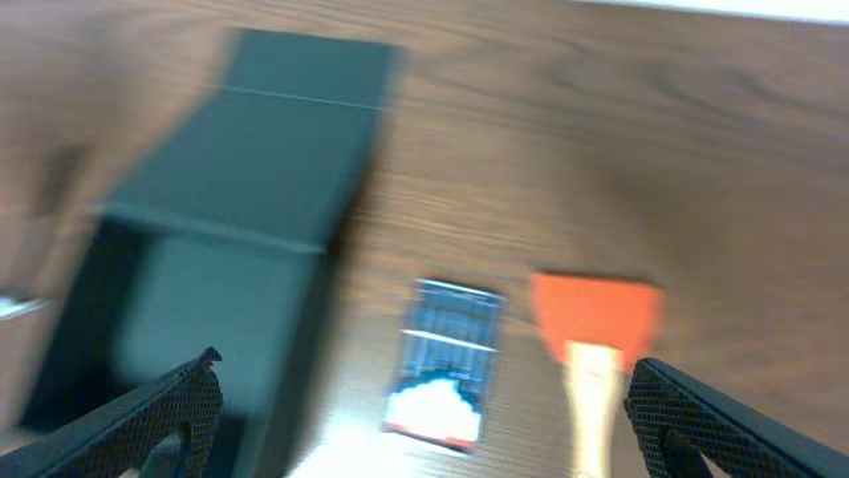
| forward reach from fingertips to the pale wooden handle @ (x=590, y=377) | 8.0 in. |
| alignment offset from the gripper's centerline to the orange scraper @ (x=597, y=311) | Right: 5.9 in; down: 5.4 in. |
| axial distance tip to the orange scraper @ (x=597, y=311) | 9.3 in. |
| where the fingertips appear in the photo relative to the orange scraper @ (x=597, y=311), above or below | Below. |
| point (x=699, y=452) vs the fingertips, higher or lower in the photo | Lower. |
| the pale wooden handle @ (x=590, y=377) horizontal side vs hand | Right. |
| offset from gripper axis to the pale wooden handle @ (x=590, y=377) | Right: 5.5 in; down: 7.1 in. |
